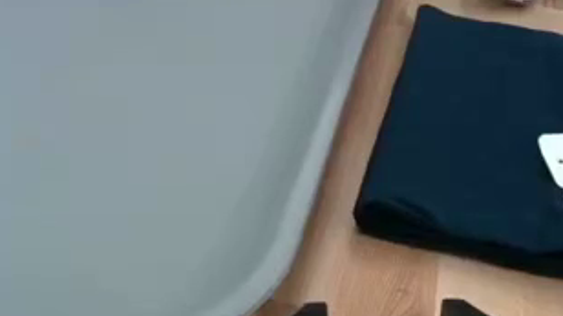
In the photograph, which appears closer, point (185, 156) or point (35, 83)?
point (185, 156)

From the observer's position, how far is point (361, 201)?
0.818 ft

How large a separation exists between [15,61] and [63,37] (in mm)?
37

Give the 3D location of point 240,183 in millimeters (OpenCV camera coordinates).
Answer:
(-18, 12, 272)

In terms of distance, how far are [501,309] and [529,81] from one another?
0.183 m

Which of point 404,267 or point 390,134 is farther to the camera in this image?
point 390,134

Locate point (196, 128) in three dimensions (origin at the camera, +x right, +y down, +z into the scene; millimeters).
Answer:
(-42, -14, 306)

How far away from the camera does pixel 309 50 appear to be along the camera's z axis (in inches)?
14.89

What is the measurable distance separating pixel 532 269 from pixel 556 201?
38 mm

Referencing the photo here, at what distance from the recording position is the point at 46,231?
243 millimetres

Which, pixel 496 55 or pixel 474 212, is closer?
pixel 474 212

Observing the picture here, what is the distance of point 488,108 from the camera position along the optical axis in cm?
32.7

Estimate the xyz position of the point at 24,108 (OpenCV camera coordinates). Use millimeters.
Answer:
(-128, -24, 313)

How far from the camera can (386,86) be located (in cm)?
35.3

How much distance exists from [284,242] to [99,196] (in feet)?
0.301

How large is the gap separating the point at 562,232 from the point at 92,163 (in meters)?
0.209

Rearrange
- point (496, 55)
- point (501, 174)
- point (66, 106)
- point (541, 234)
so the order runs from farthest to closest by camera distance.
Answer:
point (496, 55) → point (66, 106) → point (501, 174) → point (541, 234)

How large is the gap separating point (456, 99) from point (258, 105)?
0.365ft

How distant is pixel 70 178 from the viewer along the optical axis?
271 mm

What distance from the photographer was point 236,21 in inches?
15.95

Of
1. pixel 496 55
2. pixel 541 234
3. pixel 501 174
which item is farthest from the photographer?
pixel 496 55

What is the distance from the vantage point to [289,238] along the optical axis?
0.217m

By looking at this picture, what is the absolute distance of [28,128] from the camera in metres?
0.299
